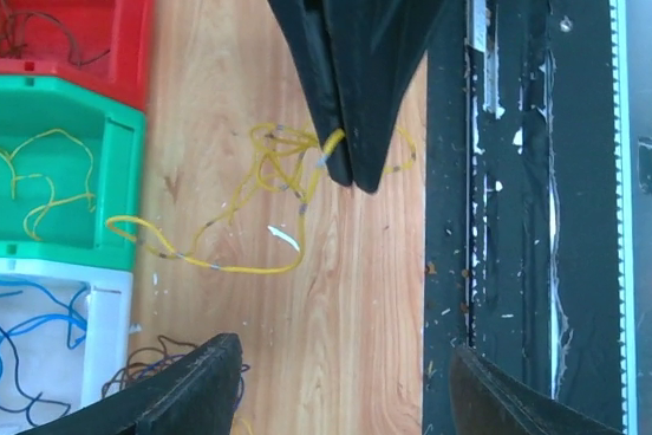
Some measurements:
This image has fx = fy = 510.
### If the camera had to dodge the red bin at (x=131, y=47), which way should it dodge, left or right?
right

### Does hugging the right side of the frame give less or more clearance from the green bin at (x=119, y=177) than hugging the left side?
more

